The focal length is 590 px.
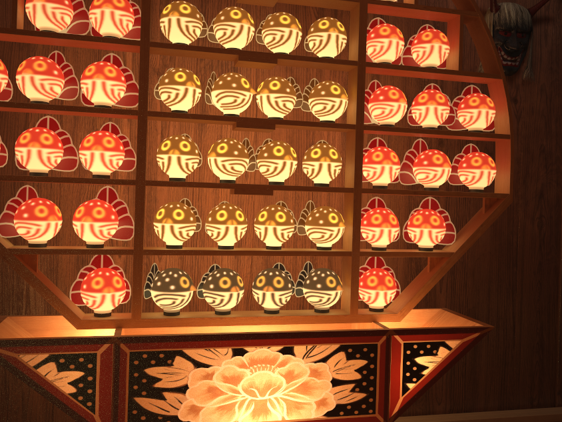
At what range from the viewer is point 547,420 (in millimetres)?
2827

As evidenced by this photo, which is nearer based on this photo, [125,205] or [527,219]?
[125,205]

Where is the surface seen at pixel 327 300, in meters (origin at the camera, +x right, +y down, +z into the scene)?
(0.16, 0.31, 2.02)

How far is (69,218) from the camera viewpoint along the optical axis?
2430 mm

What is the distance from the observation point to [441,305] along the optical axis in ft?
9.21

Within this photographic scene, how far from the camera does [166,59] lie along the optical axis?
249 cm

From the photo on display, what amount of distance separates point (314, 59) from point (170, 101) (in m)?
0.51

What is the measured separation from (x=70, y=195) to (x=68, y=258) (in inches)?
10.1

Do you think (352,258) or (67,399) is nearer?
(67,399)

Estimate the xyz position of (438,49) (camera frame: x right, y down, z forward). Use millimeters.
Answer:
(563, -579, 2077)

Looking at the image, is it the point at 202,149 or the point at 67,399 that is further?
the point at 202,149

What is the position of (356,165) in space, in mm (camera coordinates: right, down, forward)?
(263, -157, 2034)

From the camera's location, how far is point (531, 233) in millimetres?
2907

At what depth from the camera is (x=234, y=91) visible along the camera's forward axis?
1923 millimetres

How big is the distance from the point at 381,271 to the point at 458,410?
1.17 meters

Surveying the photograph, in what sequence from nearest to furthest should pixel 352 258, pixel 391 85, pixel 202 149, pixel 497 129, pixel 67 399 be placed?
pixel 67 399, pixel 352 258, pixel 497 129, pixel 202 149, pixel 391 85

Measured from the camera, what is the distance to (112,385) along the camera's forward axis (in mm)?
1755

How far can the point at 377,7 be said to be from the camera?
2066 millimetres

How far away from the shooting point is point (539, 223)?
2.91 meters

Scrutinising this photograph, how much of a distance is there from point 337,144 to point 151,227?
2.96 ft

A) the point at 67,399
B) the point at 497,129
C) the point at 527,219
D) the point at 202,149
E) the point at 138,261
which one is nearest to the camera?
the point at 67,399

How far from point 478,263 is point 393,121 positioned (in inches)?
43.4

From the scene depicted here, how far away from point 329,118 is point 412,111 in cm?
34
